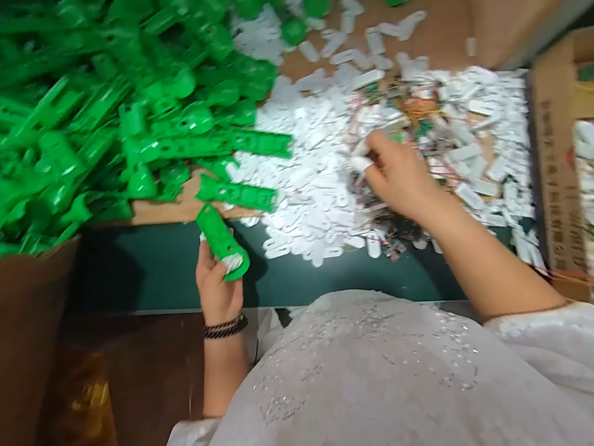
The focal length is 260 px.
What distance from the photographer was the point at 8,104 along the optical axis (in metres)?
0.466

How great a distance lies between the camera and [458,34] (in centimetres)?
47.3

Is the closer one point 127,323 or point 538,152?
point 538,152

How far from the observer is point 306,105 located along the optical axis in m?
0.482

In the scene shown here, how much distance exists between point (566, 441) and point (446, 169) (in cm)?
36.3

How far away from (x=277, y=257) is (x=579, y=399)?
40.2 centimetres

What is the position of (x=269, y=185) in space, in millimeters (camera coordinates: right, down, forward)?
(-55, -72, 496)

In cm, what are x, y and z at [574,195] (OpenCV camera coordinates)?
(39.9, -3.9, 36.8)

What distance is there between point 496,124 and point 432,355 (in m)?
0.427

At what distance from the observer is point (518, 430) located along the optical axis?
6.82 inches

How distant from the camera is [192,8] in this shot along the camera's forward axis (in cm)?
44.2

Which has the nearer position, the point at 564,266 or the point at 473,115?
the point at 564,266

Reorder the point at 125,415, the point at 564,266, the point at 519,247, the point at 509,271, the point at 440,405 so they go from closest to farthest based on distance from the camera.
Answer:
the point at 440,405 < the point at 509,271 < the point at 564,266 < the point at 519,247 < the point at 125,415

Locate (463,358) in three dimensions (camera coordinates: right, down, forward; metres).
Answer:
(0.153, 0.124, 0.234)

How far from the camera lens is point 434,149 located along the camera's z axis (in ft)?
1.372

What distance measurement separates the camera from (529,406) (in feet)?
0.604

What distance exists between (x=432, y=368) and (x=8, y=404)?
49.3 centimetres

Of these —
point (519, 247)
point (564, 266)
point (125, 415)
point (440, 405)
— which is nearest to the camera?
point (440, 405)

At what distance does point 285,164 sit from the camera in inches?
19.30

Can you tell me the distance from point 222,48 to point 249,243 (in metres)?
0.368

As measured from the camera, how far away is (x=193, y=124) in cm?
48.3

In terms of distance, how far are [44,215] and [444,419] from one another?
0.577 m
